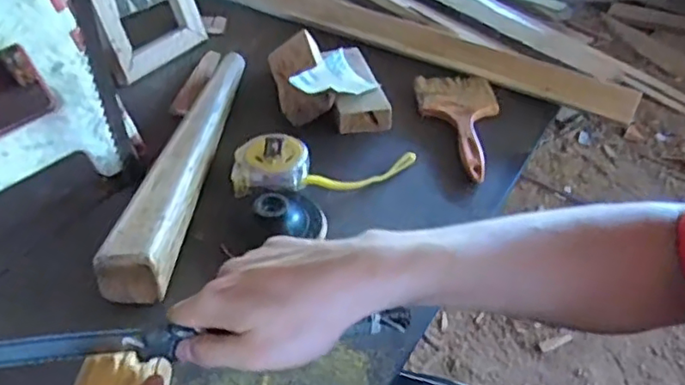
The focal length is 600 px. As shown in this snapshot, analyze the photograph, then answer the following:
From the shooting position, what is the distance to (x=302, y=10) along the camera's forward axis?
839 millimetres

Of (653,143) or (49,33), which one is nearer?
(49,33)

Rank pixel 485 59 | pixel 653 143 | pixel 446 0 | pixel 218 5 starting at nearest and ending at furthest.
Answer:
1. pixel 485 59
2. pixel 218 5
3. pixel 653 143
4. pixel 446 0

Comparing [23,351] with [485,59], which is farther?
[485,59]

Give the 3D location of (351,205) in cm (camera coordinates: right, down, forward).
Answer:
(0.9, 1.3, 56.4)

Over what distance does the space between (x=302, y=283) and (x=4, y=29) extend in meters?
0.34

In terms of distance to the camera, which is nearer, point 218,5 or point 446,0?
point 218,5

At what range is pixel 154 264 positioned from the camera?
0.46m

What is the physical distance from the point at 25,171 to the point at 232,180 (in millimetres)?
172

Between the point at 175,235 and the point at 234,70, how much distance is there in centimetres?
26.7

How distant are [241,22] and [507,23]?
1.57 metres

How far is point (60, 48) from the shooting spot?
21.11 inches

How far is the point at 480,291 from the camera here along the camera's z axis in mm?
377

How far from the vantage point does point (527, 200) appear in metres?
1.72

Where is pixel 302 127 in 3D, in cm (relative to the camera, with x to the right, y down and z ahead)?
(-4.2, -6.9, 65.0)

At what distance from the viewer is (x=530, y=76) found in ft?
2.30

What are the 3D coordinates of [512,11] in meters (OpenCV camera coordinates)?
(0.685, -0.723, 2.379)

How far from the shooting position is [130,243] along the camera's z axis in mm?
458

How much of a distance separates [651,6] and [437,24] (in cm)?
83.3

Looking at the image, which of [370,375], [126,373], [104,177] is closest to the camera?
[126,373]

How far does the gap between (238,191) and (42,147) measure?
0.556 ft

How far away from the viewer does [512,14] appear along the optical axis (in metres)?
2.34

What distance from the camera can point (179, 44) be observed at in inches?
30.37
